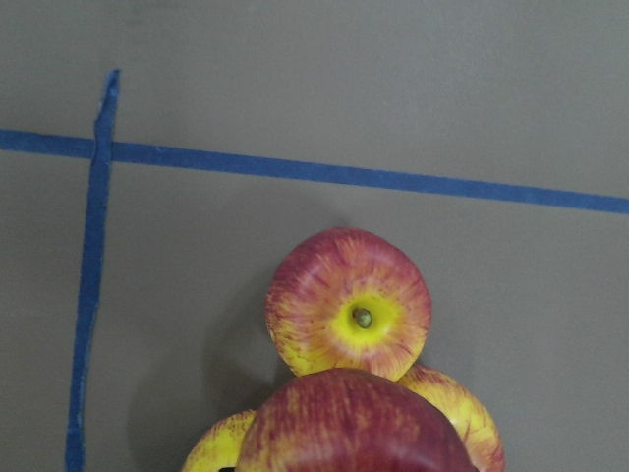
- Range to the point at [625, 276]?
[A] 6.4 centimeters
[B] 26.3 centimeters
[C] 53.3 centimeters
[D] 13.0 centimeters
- [B] 26.3 centimeters
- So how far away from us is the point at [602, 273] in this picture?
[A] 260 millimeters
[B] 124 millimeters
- [A] 260 millimeters
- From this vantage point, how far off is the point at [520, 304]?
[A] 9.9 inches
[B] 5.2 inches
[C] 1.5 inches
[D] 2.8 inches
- [A] 9.9 inches
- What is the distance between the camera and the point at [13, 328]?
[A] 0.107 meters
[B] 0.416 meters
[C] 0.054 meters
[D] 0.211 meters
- [D] 0.211 meters
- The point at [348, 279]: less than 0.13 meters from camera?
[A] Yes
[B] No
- [B] No
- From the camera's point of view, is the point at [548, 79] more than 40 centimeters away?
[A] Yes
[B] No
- [B] No
